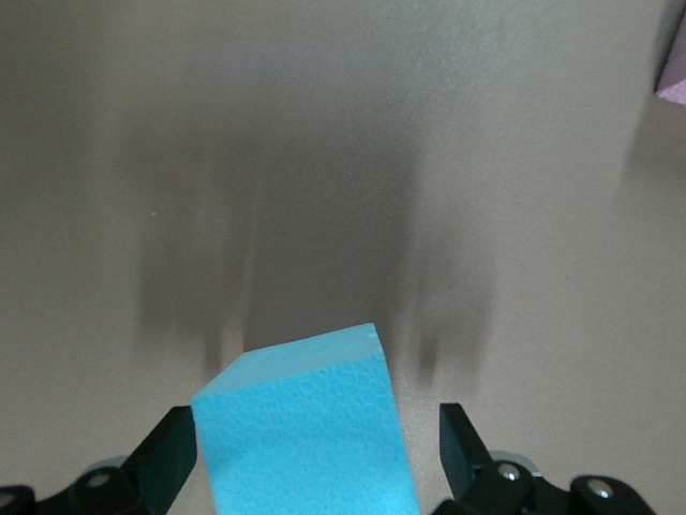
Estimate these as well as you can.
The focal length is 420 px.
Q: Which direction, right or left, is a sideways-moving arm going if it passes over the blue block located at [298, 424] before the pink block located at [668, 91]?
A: right
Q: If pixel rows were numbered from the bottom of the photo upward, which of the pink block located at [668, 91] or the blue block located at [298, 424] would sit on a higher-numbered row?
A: the pink block
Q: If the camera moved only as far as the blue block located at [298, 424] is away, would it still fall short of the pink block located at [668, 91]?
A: yes
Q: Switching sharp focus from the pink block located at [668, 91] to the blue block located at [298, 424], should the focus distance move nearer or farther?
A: nearer
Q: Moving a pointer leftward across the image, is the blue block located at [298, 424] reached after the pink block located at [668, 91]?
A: yes
